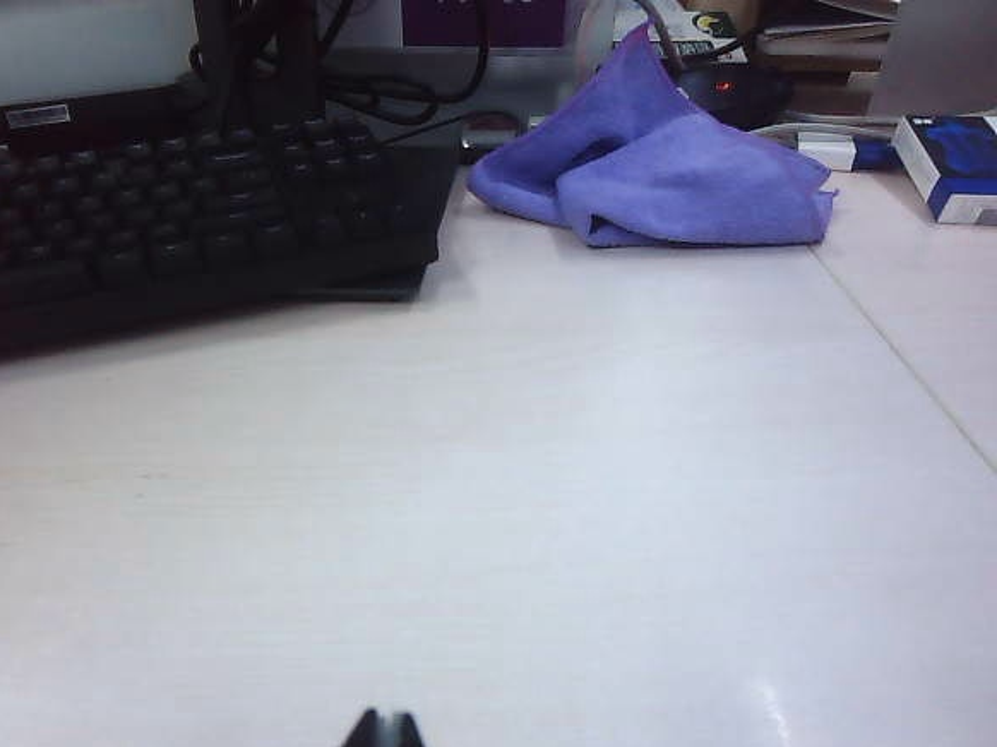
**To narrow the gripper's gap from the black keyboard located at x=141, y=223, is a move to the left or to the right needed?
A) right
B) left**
B

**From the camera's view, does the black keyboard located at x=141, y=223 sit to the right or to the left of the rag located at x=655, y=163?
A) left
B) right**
A

